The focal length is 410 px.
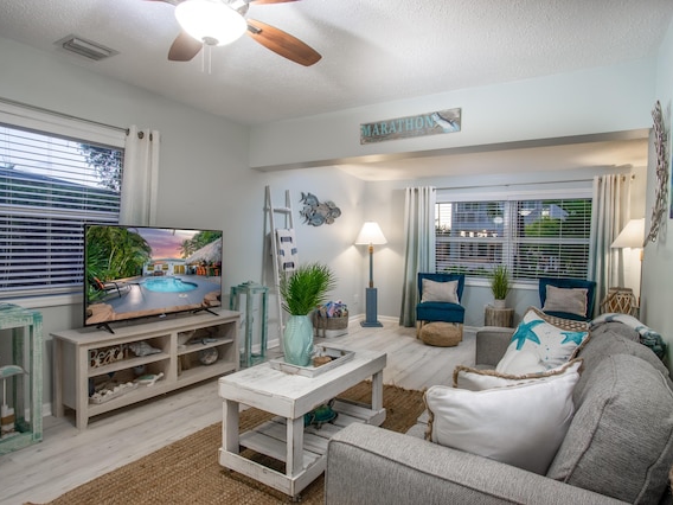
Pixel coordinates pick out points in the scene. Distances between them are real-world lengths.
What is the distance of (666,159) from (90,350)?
11.8 ft

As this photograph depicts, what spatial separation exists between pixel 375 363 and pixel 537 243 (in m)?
3.93

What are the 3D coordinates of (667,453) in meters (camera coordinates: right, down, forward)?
(0.79, 0.48, 0.96)

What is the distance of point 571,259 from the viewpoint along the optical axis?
5367mm

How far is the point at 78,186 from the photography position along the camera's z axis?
304 centimetres

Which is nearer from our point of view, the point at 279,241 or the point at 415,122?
the point at 415,122

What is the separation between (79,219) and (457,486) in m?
3.06

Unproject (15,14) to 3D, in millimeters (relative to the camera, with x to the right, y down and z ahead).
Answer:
(-1755, -1303, 2311)

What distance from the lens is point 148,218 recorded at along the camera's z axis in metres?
3.32

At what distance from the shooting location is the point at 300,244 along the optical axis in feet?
17.2

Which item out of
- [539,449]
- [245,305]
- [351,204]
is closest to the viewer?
[539,449]

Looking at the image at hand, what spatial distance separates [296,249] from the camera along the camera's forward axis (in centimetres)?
496

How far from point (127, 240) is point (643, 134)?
362 cm

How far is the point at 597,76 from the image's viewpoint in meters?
2.70

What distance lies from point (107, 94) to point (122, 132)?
0.92ft

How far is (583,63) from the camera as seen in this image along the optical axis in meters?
2.65

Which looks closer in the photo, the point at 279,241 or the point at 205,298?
the point at 205,298

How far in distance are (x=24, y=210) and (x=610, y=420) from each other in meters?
3.30

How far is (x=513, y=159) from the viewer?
4.84 meters

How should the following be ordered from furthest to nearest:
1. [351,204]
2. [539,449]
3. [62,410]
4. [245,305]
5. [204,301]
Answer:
[351,204]
[245,305]
[204,301]
[62,410]
[539,449]

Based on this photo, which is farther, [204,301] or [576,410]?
[204,301]

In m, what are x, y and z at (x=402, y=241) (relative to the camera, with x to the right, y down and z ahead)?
(1.02, -0.18, 6.40)

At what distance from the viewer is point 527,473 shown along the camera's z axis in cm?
107
